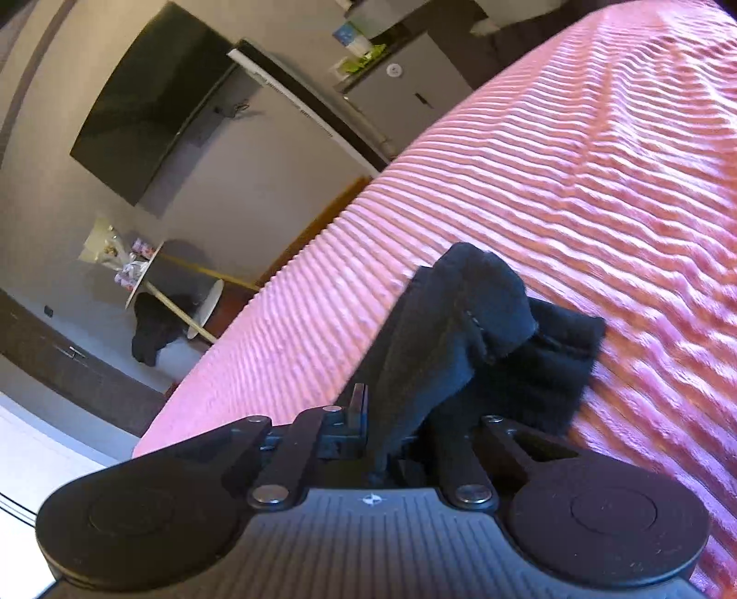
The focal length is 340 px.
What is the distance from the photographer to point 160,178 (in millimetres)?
1521

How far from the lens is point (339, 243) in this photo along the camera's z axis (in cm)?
40.6

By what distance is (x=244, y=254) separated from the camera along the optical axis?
1.93m

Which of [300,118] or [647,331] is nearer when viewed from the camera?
[647,331]

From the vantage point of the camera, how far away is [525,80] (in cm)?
31.0

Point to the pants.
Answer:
(465, 337)

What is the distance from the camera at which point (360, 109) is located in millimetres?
1124

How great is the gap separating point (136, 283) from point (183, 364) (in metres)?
0.67

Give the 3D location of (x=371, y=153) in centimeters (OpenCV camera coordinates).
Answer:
(-1.7, -71.6, 143.2)

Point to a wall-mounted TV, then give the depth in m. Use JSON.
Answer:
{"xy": [152, 102], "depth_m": 1.196}

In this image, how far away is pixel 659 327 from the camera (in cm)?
12.8

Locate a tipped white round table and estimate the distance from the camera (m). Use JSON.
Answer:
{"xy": [143, 276], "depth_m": 1.490}

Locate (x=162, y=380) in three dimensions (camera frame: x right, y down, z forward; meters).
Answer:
(-1.866, 0.582, 2.593)

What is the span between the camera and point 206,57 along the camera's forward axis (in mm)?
1130

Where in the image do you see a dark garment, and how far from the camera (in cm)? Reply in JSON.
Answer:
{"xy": [152, 332], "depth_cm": 181.7}

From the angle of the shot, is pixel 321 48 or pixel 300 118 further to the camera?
pixel 300 118

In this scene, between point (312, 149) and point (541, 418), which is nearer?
point (541, 418)

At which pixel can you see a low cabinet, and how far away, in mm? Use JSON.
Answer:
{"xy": [406, 88], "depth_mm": 1079}

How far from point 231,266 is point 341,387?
1.94m

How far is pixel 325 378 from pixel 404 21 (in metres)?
1.31

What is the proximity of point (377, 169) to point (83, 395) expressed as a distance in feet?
10.59

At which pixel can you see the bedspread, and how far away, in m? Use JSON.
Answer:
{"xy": [576, 184], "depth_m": 0.206}

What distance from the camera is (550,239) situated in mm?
203
